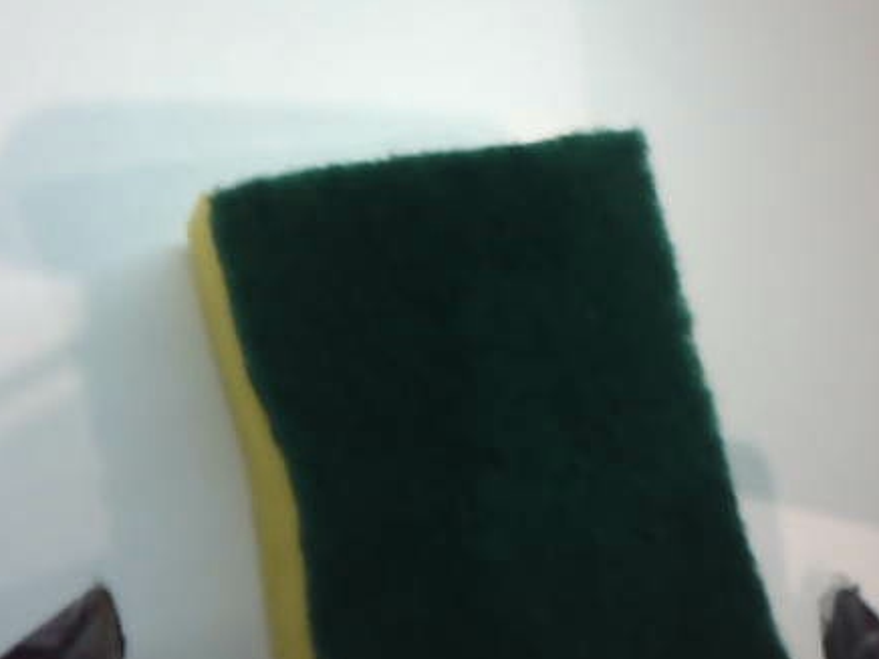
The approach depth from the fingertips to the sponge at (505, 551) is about 1.0 inches.
